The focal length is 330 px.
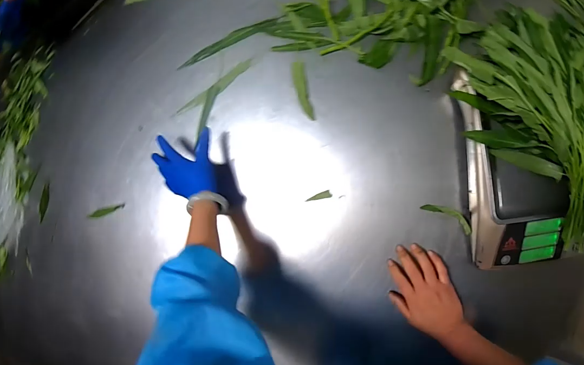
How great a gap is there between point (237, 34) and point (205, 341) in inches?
20.60

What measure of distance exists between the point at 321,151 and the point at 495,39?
0.330 meters

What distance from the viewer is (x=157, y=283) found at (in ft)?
1.340

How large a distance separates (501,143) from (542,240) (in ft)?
0.645

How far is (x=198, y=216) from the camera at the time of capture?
49.7cm

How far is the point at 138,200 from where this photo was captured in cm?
62.9

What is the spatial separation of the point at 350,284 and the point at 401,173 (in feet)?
0.670

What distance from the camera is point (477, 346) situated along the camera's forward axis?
395 millimetres

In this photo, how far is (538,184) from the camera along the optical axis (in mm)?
372

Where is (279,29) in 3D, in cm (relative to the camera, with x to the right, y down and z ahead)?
(-3.7, -28.3, 57.4)

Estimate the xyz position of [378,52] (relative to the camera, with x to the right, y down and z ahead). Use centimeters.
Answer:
(13.8, -23.0, 53.6)

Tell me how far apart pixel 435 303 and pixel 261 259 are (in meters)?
0.311

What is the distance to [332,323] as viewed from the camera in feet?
1.783

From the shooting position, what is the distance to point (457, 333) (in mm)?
427

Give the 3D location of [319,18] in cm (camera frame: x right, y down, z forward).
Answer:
(3.3, -30.0, 55.8)

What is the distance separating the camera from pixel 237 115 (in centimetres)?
60.2

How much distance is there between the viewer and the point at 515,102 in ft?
1.150

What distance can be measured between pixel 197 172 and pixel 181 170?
0.041 m
